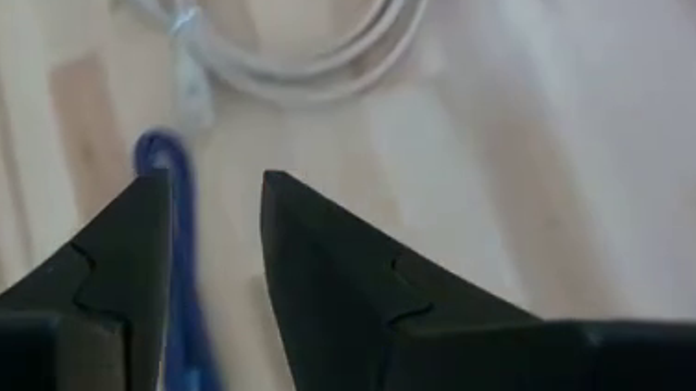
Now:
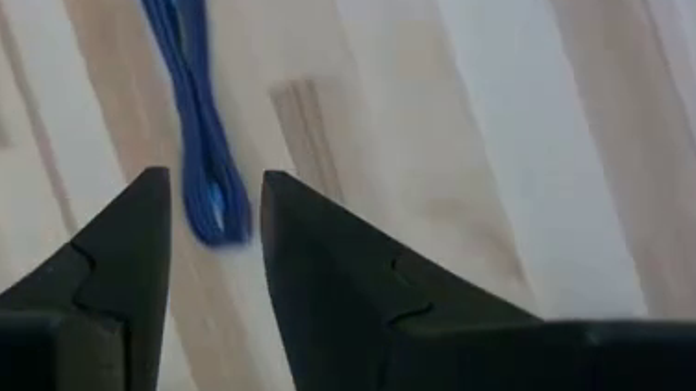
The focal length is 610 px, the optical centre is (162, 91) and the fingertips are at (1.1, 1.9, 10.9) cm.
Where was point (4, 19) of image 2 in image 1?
[18, 189]
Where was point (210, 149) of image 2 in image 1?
[190, 337]
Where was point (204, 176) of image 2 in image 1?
[183, 361]
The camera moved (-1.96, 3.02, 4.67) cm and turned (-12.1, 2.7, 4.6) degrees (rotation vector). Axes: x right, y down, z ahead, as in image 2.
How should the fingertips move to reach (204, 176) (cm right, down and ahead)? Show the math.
Same point in image 1: (183, 361)
Lens distortion: small
With the camera's turn undone = (183, 361) rotated by (12.1, -2.7, -4.6) degrees = (169, 217)
Shift in y = 217 − 176 = 41 px
Pixels from centre = 217 − 91 = 126 px
Depth = (focal length × move down − pixels from centre × move ahead) ÷ shift = (610 × 3.02 − 126 × 4.67) ÷ 41 = (1842.2 − 588.42) ÷ 41 = 1253.78 ÷ 41 = 30.6 cm
Right of the camera = (x − centre x) × depth ÷ focal length = (204 − 162) × 30.6 ÷ 610 = 2.1 cm
Down from the camera = (y − centre y) × depth ÷ focal length = (176 − 91) × 30.6 ÷ 610 = 4.3 cm
Offset = (right, down, depth) − fingertips = (2.1, 4.3, 30.6) − (1.1, 1.9, 10.9) = (1.0, 2.4, 19.7) cm
If I closed now, would that point be between the fingertips? no
